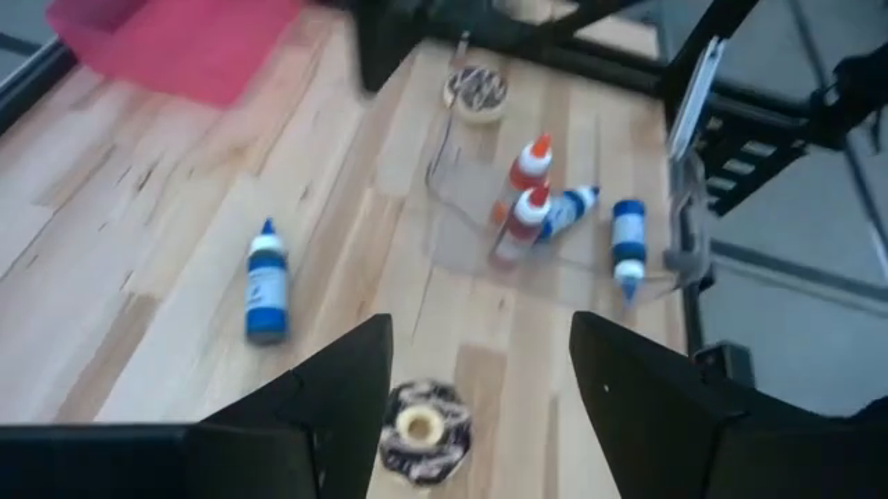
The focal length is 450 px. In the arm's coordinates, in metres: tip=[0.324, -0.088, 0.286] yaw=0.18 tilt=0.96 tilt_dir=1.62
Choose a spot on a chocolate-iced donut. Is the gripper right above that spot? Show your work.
Chocolate-iced donut: at (426, 423)
Where the gripper would land: (397, 484)
Offset right in the image: about 0.020 m
Offset up in the image: about 0.044 m
Image right, in the arm's axes = (cos(yaw), sin(yaw)) = (cos(0.18), sin(0.18)) = (0.984, 0.179)
Image up, in the arm's axes = (-sin(yaw), cos(yaw)) = (-0.179, 0.984)
Move = offset right * image right + offset up * image up = 0.020 * (0.984, 0.179) + 0.044 * (-0.179, 0.984) = (0.012, 0.047) m
Goal = tip + move = (0.324, -0.088) + (0.012, 0.047) = (0.336, -0.041) m
Distance to move = sqrt(0.012^2 + 0.047^2) = 0.049 m
Lined up (within 0.02 m)? 0.049 >= 0.02, so no
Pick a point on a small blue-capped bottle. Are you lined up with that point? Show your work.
Small blue-capped bottle: at (627, 237)
Where the gripper would land: (397, 484)
Offset right in the image: about 0.228 m
Offset up in the image: about 0.236 m
Image right, in the arm's axes = (cos(yaw), sin(yaw)) = (cos(0.18), sin(0.18)) = (0.984, 0.179)
Image up, in the arm's axes = (-sin(yaw), cos(yaw)) = (-0.179, 0.984)
Move = offset right * image right + offset up * image up = 0.228 * (0.984, 0.179) + 0.236 * (-0.179, 0.984) = (0.182, 0.273) m
Goal = tip + move = (0.324, -0.088) + (0.182, 0.273) = (0.506, 0.185) m
Distance to move = sqrt(0.182^2 + 0.273^2) = 0.328 m
Lined up (within 0.02 m)? 0.328 >= 0.02, so no
